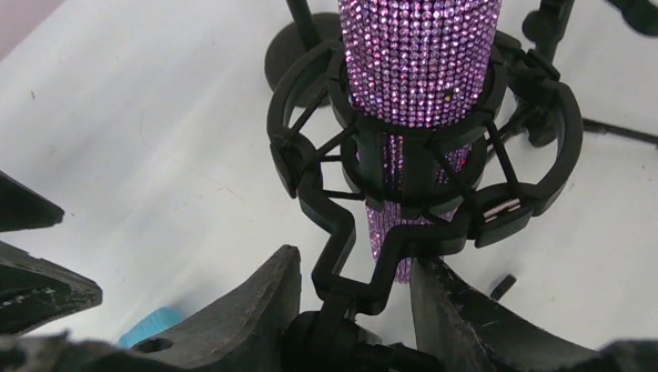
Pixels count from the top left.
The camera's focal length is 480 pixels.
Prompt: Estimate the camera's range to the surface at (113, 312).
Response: The surface at (113, 312) has a depth from the camera of 16.4 inches.

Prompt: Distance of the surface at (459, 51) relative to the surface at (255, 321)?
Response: The Euclidean distance from the surface at (255, 321) to the surface at (459, 51) measures 3.1 inches.

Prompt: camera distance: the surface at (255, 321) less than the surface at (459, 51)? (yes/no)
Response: yes

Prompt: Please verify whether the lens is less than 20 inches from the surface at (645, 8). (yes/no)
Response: yes

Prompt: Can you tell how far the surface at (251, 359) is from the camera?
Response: The range from the camera to the surface at (251, 359) is 3.0 inches.

